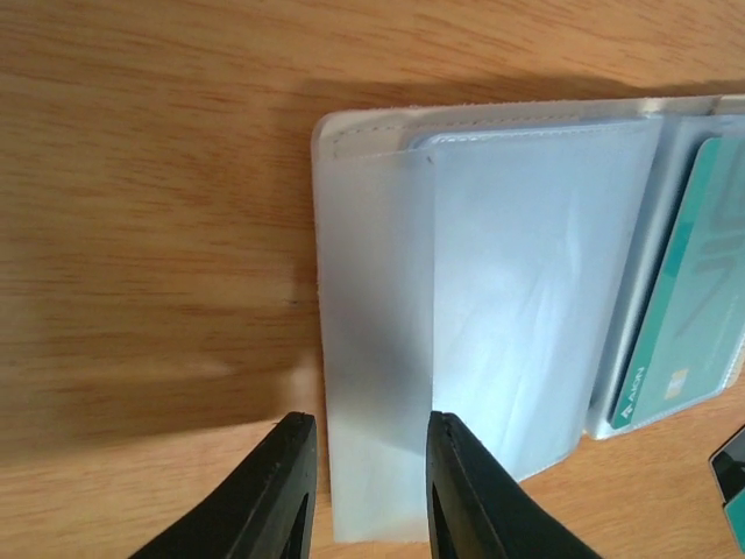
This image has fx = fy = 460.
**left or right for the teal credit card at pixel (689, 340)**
right

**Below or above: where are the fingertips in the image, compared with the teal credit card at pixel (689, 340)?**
below

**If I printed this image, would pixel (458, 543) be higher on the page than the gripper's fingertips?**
no

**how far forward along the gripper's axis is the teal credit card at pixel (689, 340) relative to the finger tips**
45 mm

